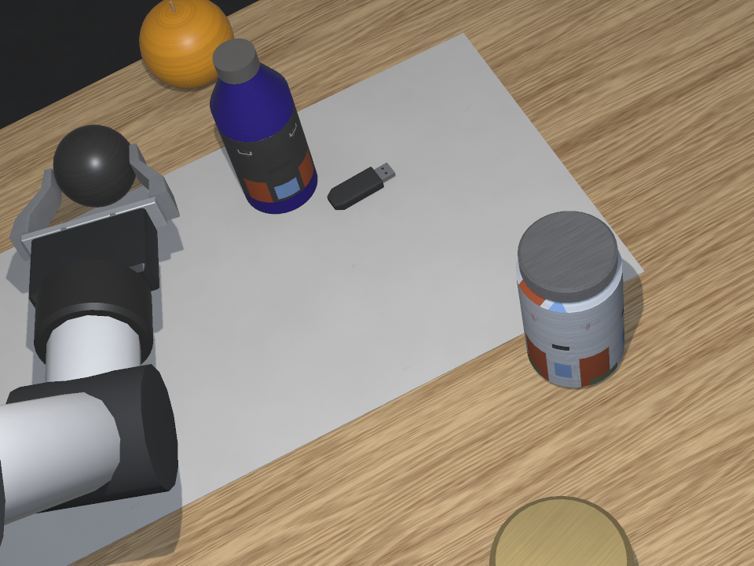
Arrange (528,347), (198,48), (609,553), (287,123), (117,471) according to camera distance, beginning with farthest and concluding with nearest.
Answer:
1. (198,48)
2. (287,123)
3. (528,347)
4. (609,553)
5. (117,471)

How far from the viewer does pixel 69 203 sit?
1.059m

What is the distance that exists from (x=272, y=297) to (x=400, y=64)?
232 mm

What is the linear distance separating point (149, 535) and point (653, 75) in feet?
1.659

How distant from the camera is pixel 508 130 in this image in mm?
1026

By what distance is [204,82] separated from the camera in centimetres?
107.8

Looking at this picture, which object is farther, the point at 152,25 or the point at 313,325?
the point at 152,25

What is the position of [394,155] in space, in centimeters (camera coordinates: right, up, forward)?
(1.3, 9.7, 103.2)

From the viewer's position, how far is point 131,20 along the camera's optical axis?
2.481 meters

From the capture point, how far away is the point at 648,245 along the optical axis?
95.0 cm

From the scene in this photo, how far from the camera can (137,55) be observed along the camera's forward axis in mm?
2427

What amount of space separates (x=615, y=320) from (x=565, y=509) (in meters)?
0.122

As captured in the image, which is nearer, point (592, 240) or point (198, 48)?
point (592, 240)

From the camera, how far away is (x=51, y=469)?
639 millimetres

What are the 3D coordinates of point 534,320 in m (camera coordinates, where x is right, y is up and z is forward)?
(0.098, -0.023, 0.841)

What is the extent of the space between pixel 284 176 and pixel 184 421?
0.631 feet

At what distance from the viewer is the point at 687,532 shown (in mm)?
831
